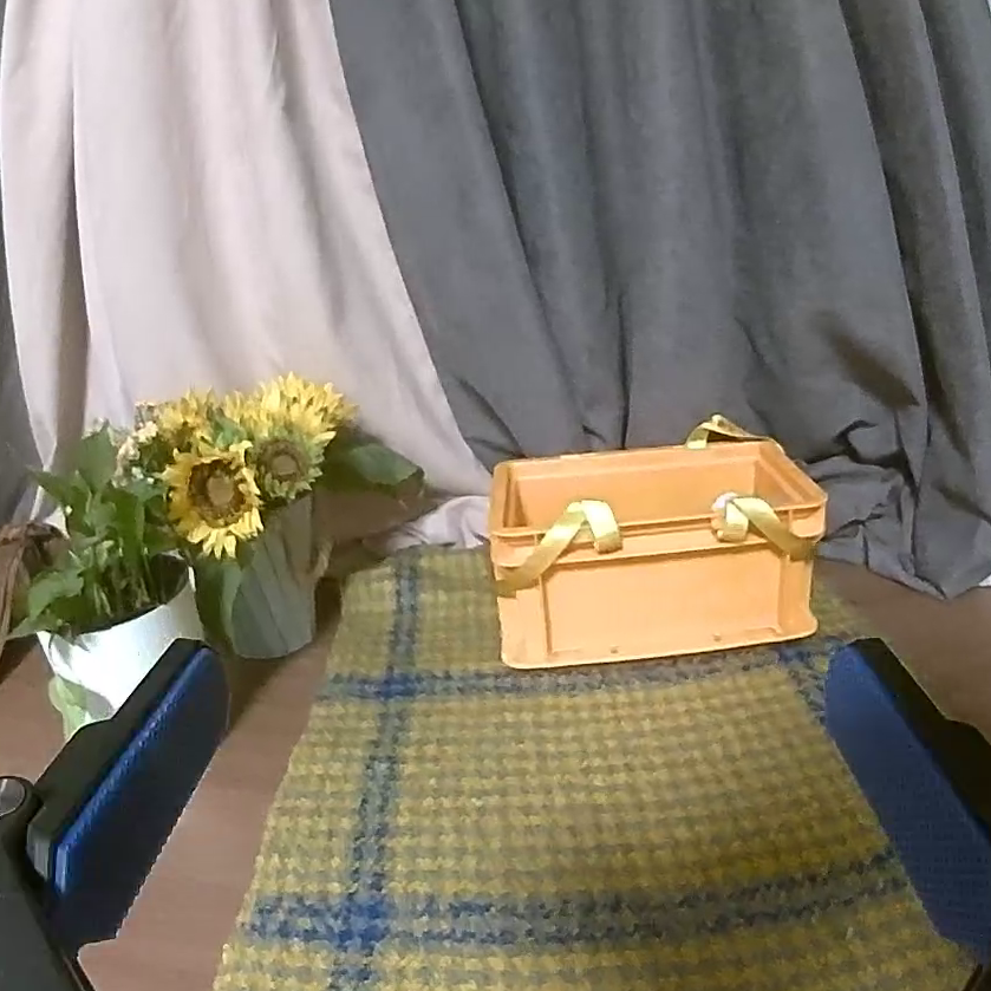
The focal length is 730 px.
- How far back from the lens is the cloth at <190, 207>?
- About 0.692 m.
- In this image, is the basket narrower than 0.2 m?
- Nope.
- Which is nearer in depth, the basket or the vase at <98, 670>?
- The vase.
